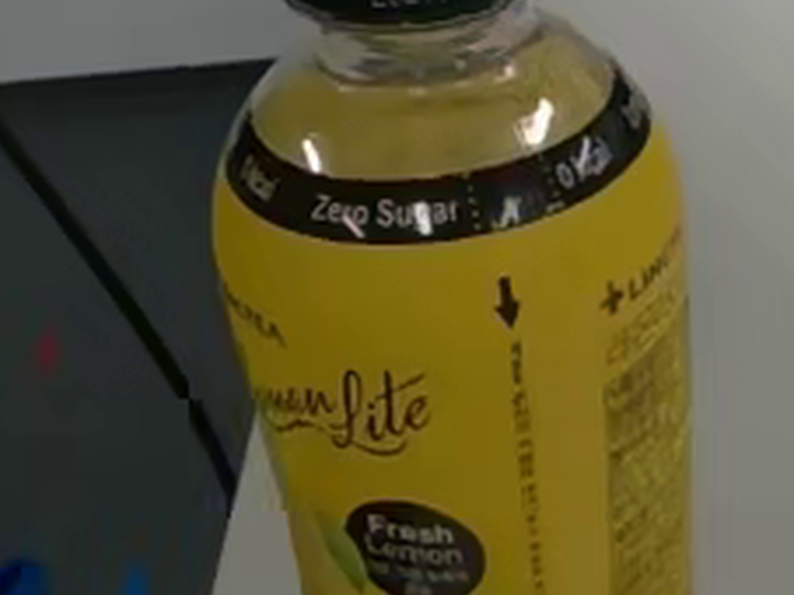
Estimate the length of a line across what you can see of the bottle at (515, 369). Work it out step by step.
Actual size ≈ 5.7 cm
Endpoints: (251, 386), (688, 359)
Size in the image = √((688 - 251)² + (386 - 359)²) = 438 px
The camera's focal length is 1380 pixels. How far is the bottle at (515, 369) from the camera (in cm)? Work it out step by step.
Depth = focal length · actual size / size in the image = 1380 · 5.7 / 438 = 18.0 cm
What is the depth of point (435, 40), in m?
0.15
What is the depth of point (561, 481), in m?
0.17
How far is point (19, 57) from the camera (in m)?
1.96
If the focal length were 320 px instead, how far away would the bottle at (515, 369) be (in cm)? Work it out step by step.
Depth = focal length · actual size / size in the image = 320 · 5.7 / 438 = 4.2 cm
